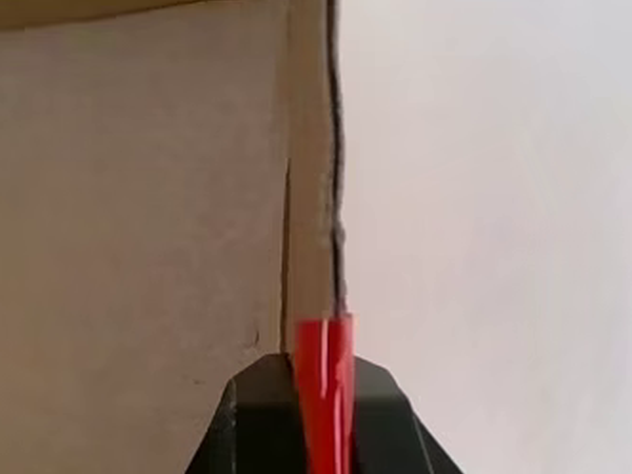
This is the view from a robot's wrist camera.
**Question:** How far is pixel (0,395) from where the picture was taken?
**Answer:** Roughly 14.6 cm from the viewpoint.

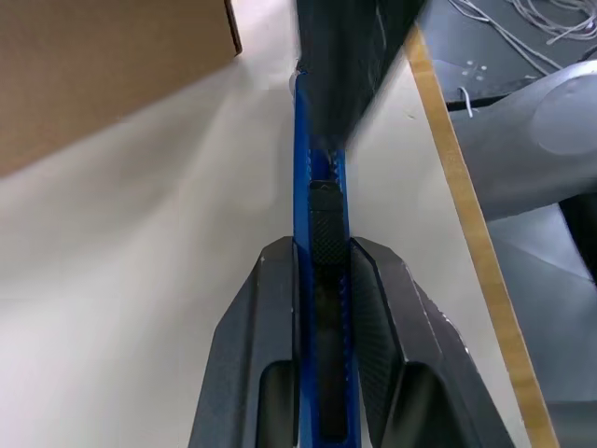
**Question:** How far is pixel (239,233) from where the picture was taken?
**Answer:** Roughly 11.7 cm from the viewpoint.

